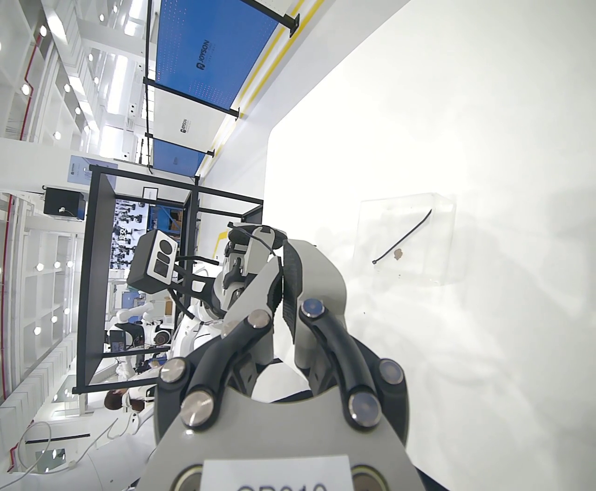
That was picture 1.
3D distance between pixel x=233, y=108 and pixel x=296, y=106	3.1 metres
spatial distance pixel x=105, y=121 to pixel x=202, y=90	2.9 metres
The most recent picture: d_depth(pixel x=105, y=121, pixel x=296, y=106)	3.6 metres
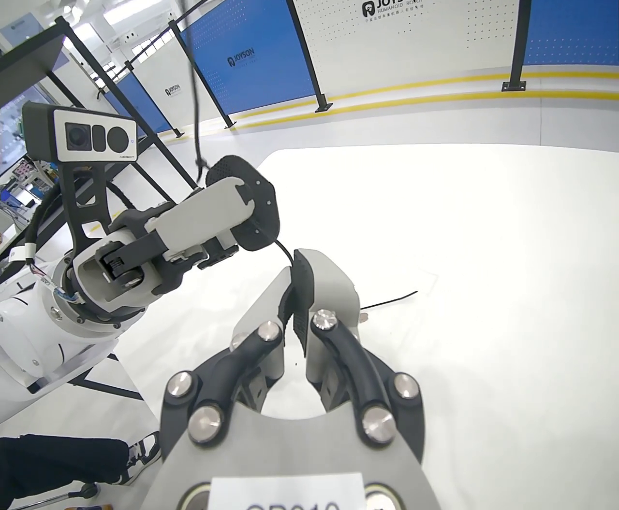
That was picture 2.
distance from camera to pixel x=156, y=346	0.4 metres
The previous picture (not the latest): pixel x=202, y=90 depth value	2.7 metres
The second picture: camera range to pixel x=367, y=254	0.3 metres
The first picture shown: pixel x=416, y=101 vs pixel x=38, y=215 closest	pixel x=416, y=101
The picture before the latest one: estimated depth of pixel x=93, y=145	4.0 metres
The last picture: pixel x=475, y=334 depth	0.2 metres
